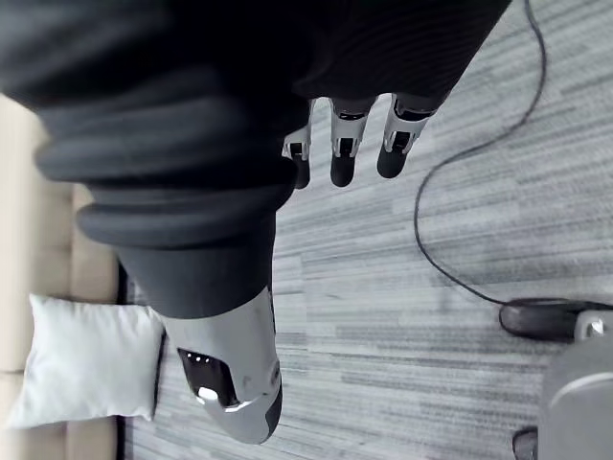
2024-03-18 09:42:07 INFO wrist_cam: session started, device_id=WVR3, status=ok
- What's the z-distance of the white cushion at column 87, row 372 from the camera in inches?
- 37.3 inches
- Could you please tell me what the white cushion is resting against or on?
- A beige sofa
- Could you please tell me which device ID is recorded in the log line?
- The recorded device ID is WVR3.
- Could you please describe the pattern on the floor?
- Streaky grey lines
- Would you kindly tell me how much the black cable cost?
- I'm sorry, but the photo can't show what the cable cost.
